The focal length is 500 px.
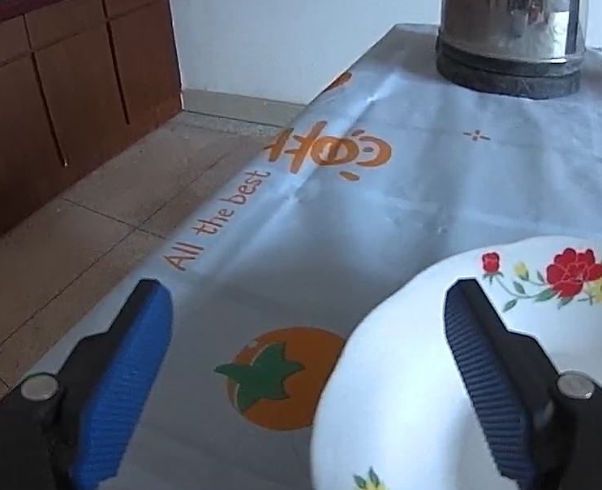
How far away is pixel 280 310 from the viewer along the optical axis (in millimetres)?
233

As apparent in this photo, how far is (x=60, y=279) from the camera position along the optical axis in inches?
58.63

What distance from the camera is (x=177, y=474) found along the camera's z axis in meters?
0.167

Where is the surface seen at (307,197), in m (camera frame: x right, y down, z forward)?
(0.004, -0.029, 0.306)

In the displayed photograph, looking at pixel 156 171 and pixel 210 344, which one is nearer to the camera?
pixel 210 344

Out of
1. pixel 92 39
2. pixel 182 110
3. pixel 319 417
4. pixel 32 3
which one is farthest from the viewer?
pixel 182 110

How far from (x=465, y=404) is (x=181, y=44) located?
239.8cm

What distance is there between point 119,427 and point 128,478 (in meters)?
0.098

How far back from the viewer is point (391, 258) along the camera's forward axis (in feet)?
0.845

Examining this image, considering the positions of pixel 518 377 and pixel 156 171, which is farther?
pixel 156 171

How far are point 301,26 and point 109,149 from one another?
0.997 meters

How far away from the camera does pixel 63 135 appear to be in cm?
180.4

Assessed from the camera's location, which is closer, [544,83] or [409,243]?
[409,243]

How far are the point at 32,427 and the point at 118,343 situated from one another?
0.096 feet

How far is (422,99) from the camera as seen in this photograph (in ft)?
1.377

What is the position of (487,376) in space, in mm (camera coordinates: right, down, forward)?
(35, 26, 88)

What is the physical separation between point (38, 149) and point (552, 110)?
182.7cm

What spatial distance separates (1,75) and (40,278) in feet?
2.370

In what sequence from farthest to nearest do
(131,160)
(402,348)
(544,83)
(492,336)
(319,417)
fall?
(131,160), (544,83), (402,348), (319,417), (492,336)

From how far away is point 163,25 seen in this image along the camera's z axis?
2.117 m

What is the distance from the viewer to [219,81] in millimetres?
2276

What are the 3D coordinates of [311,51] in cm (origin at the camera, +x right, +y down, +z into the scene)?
(4.2, -79.9, 195.3)

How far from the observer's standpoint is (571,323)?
0.178 metres
